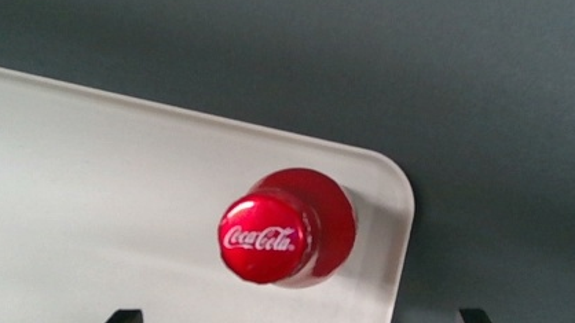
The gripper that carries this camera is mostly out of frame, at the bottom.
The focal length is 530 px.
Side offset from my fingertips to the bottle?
Left: 0.004 metres.
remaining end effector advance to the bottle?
0.022 metres.
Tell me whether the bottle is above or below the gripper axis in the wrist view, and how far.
Up: 0.018 metres.
